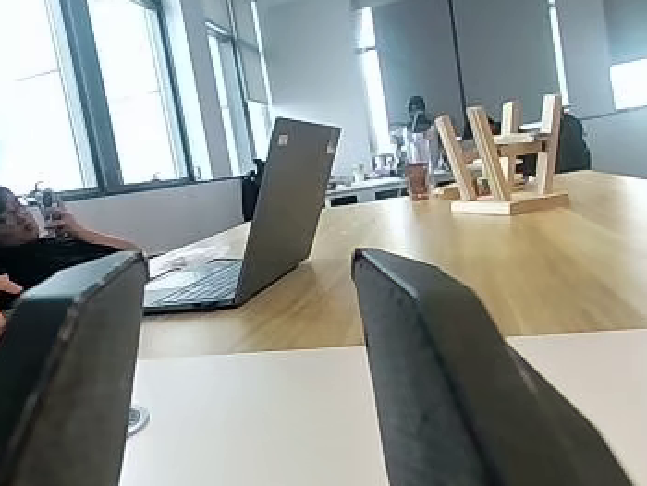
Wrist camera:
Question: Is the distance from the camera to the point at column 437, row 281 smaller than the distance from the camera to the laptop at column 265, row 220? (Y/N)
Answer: Y

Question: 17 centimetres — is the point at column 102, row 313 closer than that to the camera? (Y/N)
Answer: Y

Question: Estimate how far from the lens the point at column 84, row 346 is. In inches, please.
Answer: 2.6 inches

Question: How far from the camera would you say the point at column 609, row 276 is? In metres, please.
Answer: 0.595 metres

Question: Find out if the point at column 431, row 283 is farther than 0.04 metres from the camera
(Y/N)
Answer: Y

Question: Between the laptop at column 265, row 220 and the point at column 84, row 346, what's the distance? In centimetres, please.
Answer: 66.8 centimetres

